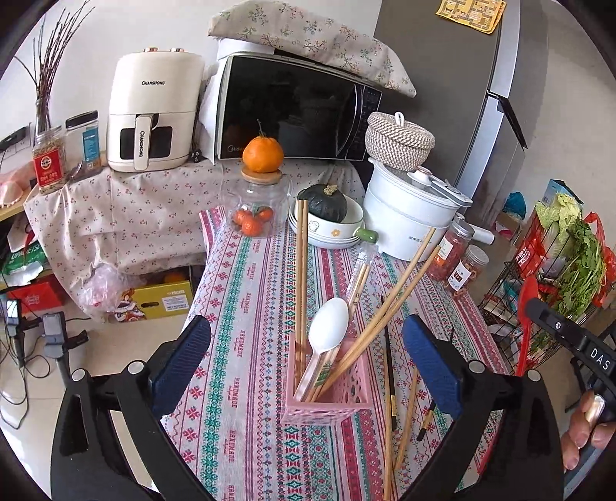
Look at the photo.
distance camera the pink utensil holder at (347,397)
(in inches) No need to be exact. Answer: Looks like 9 inches.
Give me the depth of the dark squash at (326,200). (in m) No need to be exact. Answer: 0.46 meters, roughly.
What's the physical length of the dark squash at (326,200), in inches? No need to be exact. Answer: It measures roughly 4 inches.
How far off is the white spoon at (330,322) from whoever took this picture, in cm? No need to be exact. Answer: That's 21 centimeters.
